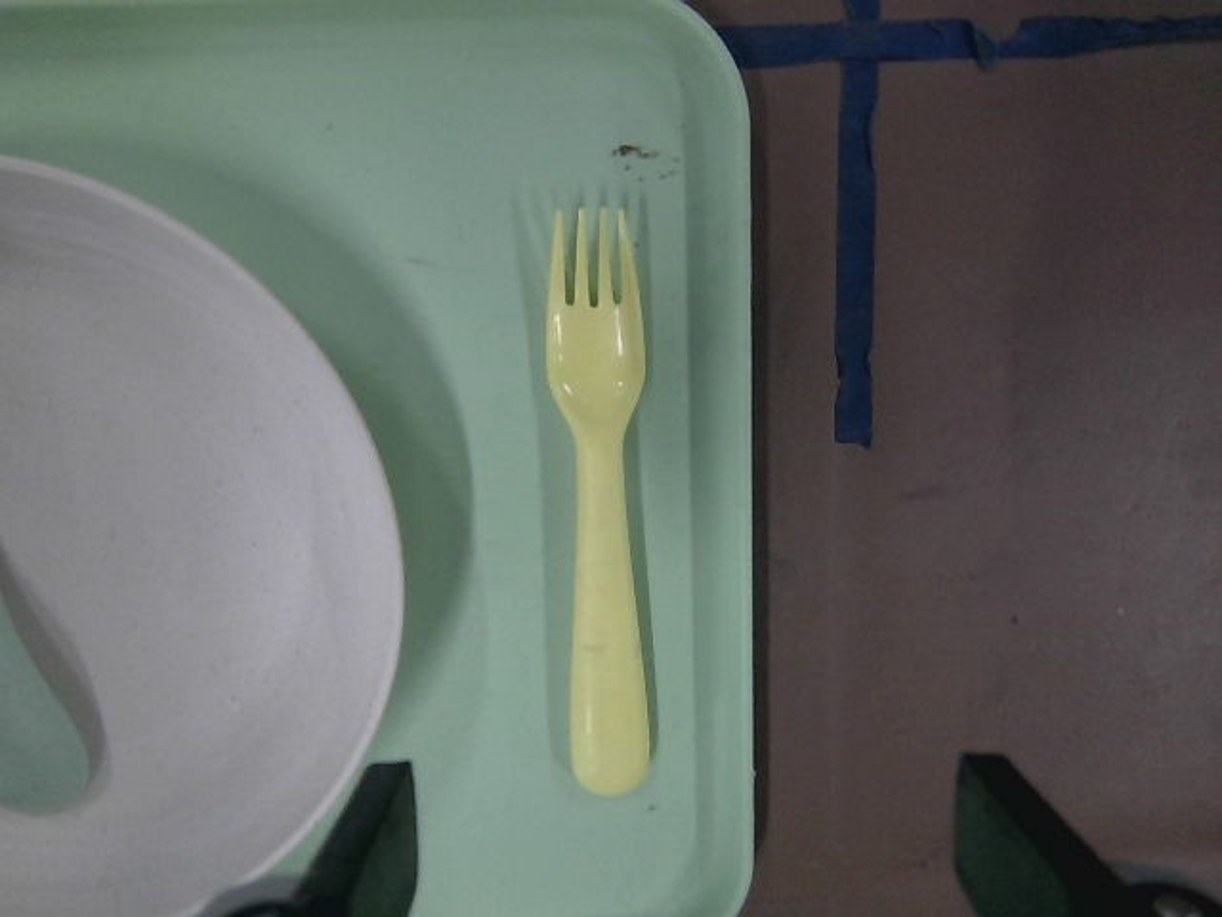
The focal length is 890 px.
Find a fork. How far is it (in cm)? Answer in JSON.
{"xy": [602, 554], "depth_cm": 23.9}
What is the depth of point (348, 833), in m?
0.121
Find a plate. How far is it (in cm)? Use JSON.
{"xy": [189, 535], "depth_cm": 23.3}
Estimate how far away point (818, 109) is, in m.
0.226
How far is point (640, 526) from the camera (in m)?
0.243
